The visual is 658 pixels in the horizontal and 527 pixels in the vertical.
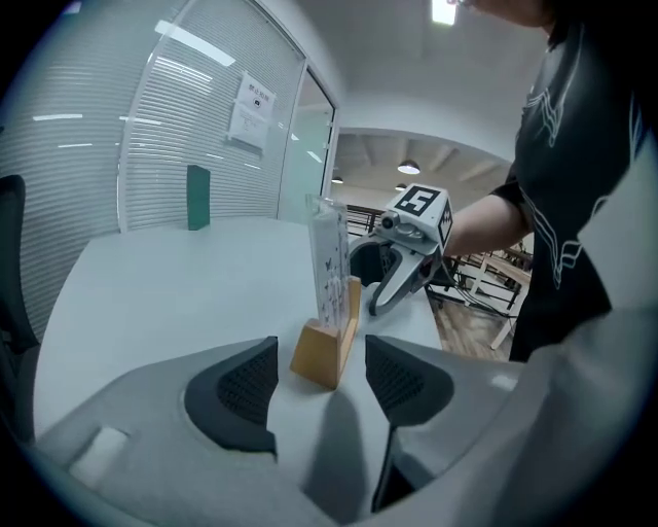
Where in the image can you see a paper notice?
[253, 110]

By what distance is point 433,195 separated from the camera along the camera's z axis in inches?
7.24

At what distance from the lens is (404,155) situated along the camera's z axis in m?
3.800

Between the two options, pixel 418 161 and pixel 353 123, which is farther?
pixel 418 161

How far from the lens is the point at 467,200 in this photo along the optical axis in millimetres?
3954

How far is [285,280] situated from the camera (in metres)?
0.263

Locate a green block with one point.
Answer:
(198, 199)

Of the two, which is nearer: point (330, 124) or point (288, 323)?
point (288, 323)

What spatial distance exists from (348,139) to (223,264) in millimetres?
4909

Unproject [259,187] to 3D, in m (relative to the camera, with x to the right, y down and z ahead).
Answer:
(-0.514, -0.566, 1.061)

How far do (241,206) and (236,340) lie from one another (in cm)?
107.4

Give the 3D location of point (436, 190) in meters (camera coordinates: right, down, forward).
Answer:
(0.155, -0.101, 0.183)

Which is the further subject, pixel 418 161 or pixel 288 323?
pixel 418 161

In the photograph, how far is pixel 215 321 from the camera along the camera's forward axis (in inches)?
5.68

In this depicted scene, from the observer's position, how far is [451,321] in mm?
1406

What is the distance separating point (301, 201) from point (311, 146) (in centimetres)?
64.3

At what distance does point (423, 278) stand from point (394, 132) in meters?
2.420

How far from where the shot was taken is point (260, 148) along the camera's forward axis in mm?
931

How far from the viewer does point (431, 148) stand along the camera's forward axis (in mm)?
3106
